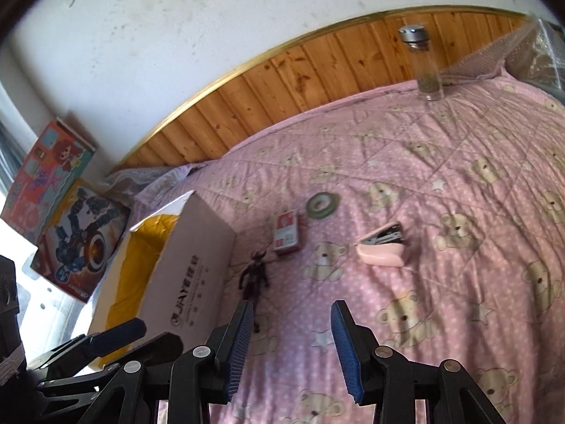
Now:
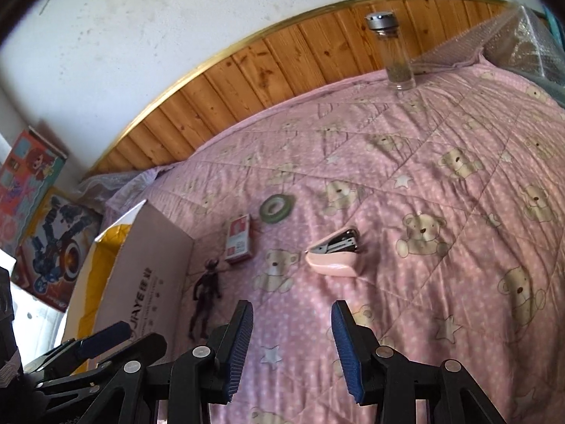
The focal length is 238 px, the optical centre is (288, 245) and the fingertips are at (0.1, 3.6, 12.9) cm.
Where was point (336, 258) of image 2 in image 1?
[386, 248]
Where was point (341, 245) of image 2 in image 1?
[388, 238]
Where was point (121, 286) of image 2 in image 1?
[169, 271]
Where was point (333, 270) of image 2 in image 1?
[380, 261]
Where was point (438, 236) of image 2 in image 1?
[470, 233]
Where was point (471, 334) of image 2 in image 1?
[501, 316]
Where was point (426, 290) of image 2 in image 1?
[462, 278]
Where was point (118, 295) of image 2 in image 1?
[165, 279]
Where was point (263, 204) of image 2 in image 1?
[309, 201]
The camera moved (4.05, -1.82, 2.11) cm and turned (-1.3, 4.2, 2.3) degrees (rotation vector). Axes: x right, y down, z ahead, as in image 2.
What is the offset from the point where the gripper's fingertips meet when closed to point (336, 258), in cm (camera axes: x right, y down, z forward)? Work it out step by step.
In image 1: (386, 248)
Lens distortion: too large to triangulate
Estimated depth ~ 22.9 cm
Right of the camera = (x - centre x) * depth / focal length = (336 - 288) * 22.9 / 238 = 4.6 cm
Down from the camera = (y - centre y) * depth / focal length = (258 - 245) * 22.9 / 238 = 1.3 cm
From the fingertips = (right, down, depth) - fingertips = (4.6, 1.3, 22.9) - (0.1, 3.6, 12.9) = (4.5, -2.3, 10.0) cm
Is that point where the fingertips would close? no
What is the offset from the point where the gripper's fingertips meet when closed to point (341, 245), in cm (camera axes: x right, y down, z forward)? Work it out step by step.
In image 1: (388, 238)
Lens distortion: too large to triangulate
Estimated depth ~ 23.8 cm
Right of the camera = (x - centre x) * depth / focal length = (341 - 288) * 23.8 / 238 = 5.3 cm
Down from the camera = (y - centre y) * depth / focal length = (245 - 245) * 23.8 / 238 = 0.0 cm
From the fingertips = (right, down, depth) - fingertips = (5.3, 0.0, 23.8) - (0.1, 3.6, 12.9) = (5.2, -3.6, 10.9) cm
Is that point where the fingertips would close? no
